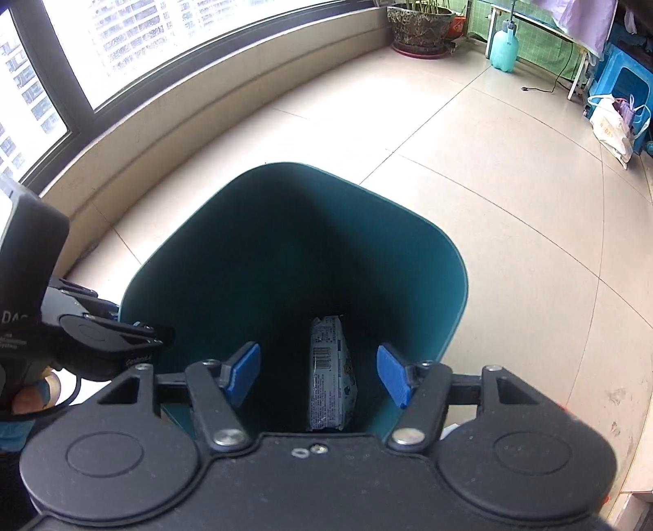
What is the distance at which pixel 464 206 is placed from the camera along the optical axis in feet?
1.898

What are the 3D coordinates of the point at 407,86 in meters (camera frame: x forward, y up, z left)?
(0.854, 0.635, -0.287)

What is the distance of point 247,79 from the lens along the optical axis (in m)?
0.771

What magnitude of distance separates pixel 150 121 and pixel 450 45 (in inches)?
49.41

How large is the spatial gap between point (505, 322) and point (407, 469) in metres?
0.503

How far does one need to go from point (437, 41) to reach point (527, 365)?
126.3cm

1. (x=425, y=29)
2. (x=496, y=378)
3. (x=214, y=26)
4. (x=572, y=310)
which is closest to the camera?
(x=496, y=378)

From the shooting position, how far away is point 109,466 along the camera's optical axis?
4.0 centimetres

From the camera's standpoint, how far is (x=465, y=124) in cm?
72.9

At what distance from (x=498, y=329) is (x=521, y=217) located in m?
0.278

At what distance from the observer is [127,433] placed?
0.050 metres

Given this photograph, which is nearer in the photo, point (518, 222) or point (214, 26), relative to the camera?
point (518, 222)

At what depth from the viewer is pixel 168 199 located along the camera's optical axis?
69.2cm

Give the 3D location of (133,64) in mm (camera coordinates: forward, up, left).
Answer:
(547, 562, 497)

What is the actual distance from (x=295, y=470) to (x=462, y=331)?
471mm

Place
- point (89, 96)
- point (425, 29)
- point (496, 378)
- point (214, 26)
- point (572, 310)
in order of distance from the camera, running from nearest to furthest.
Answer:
point (496, 378)
point (572, 310)
point (89, 96)
point (214, 26)
point (425, 29)

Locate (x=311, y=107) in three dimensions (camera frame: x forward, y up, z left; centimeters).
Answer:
(82.0, 50.6, 3.1)

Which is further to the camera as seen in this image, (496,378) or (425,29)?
(425,29)

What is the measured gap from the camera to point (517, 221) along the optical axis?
1.808ft

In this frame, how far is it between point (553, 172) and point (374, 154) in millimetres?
506

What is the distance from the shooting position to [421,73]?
35.85 inches

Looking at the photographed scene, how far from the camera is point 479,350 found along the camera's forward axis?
1.430 ft

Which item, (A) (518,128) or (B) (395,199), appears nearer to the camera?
(B) (395,199)
